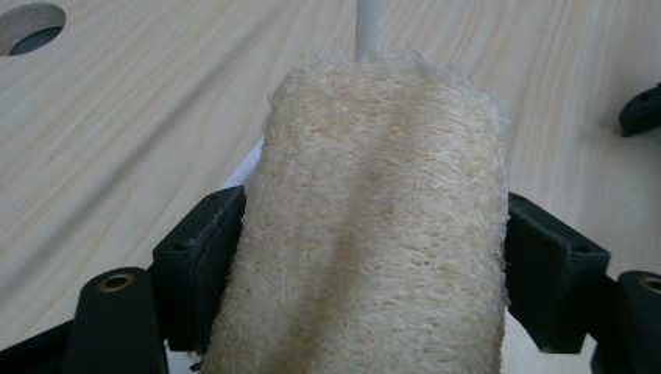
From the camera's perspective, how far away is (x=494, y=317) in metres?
0.062

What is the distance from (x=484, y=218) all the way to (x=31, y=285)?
17.4 centimetres

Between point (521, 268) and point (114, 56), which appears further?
point (114, 56)

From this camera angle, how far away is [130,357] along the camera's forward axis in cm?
4.7

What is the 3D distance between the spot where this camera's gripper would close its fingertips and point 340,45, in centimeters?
12.6

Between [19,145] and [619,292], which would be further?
[19,145]

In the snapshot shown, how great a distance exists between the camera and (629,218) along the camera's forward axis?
14.9 cm

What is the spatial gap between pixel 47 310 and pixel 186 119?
0.103 meters

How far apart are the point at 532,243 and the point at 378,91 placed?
48mm

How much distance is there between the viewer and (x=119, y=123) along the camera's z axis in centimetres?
17.7

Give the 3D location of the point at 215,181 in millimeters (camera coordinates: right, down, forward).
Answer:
(-54, -2, 161)

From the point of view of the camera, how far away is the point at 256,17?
0.703 ft

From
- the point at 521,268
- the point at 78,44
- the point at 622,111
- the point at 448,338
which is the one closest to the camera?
the point at 448,338

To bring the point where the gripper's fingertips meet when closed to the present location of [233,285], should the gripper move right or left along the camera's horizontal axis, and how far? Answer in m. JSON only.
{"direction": "left", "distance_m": 0.030}

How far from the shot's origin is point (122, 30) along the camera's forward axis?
0.210 meters

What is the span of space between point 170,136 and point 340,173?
0.457 feet

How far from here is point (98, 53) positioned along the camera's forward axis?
0.660 feet

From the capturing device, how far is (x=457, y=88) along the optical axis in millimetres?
72

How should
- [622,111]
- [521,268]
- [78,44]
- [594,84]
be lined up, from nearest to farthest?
1. [521,268]
2. [622,111]
3. [594,84]
4. [78,44]

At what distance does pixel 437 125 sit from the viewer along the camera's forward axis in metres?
0.067

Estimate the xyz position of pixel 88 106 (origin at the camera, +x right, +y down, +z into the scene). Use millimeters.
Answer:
(-132, -44, 183)

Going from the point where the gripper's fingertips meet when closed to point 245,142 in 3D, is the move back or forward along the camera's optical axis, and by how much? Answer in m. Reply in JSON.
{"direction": "forward", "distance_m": 0.058}

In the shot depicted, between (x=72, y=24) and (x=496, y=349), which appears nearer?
(x=496, y=349)

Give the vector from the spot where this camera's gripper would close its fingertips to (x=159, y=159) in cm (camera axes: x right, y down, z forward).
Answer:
(-9.5, -2.0, 5.4)

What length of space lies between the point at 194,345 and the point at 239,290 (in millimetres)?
16

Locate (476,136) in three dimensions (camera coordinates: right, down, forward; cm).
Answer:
(3.1, -1.0, 7.0)

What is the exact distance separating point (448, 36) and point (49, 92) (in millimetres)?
233
